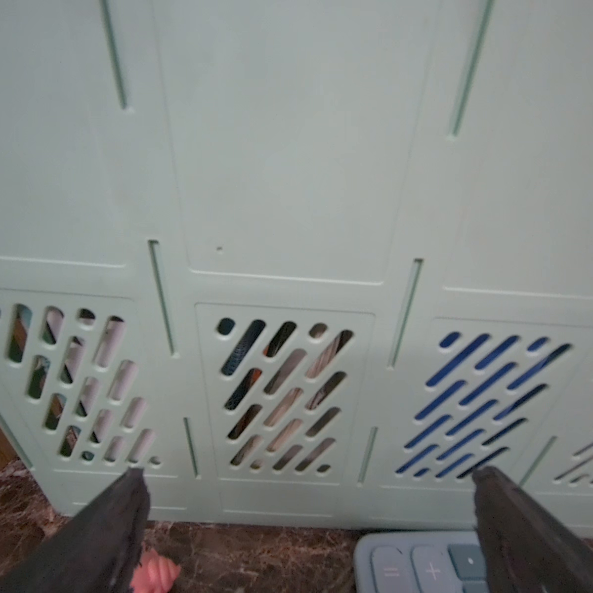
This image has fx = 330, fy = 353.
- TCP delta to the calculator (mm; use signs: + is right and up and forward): [+48, -103, +35]
